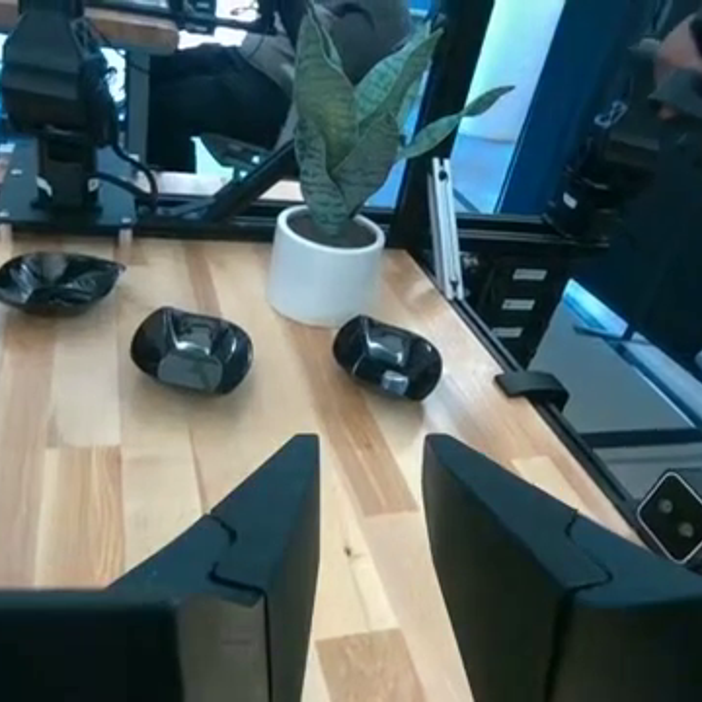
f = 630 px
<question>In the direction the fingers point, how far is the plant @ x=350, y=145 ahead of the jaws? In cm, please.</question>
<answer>40.9 cm</answer>
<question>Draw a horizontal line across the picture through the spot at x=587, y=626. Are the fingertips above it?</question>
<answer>yes</answer>
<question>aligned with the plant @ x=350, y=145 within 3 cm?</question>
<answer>no</answer>
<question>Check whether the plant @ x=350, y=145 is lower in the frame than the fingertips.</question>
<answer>no</answer>
